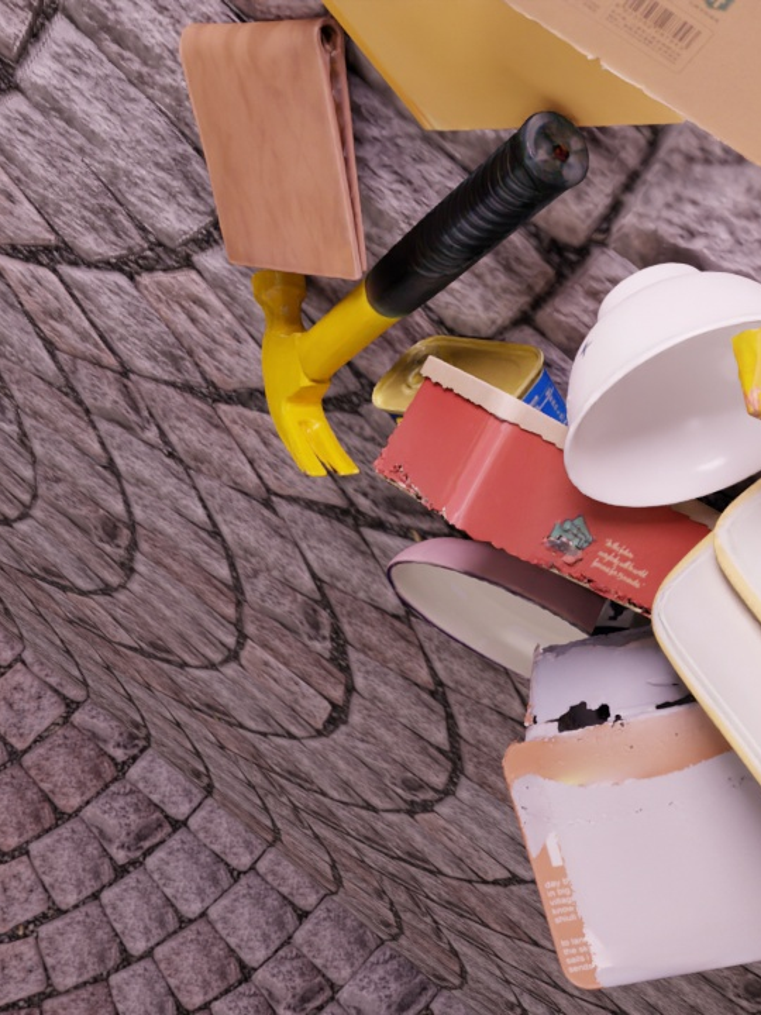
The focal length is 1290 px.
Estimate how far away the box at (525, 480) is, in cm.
60.9
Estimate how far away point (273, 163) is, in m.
0.595
